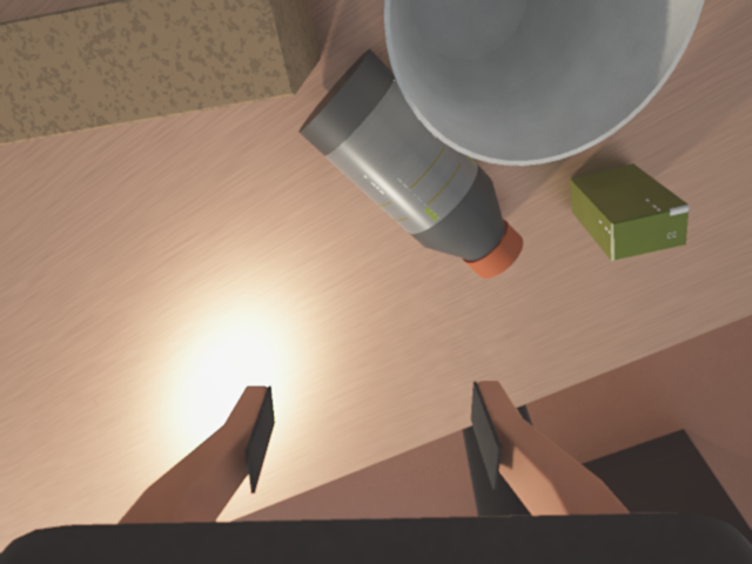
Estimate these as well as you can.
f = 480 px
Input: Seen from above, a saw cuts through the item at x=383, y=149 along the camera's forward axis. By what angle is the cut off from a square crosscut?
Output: 44 degrees
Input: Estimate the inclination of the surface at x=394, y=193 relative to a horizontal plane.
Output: 23 degrees
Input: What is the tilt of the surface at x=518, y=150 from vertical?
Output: 1 degree
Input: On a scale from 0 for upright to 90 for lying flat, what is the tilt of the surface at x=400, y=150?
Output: 74 degrees
